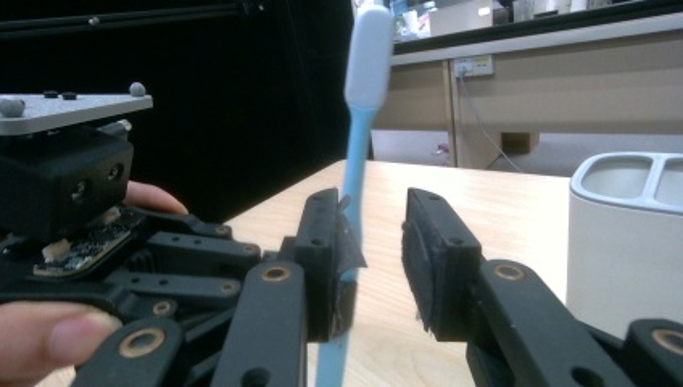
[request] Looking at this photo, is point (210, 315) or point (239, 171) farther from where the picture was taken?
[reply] The more distant is point (239, 171).
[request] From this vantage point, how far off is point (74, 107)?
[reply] It's about 0.130 m away.
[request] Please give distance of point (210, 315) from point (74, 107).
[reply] I get 0.092 m.
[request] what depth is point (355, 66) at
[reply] I'd estimate 0.119 m.
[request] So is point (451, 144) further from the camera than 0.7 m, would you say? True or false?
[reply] True
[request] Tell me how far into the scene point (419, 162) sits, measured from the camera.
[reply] The depth is 2.337 m.
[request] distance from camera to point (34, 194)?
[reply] Maybe 0.114 m.
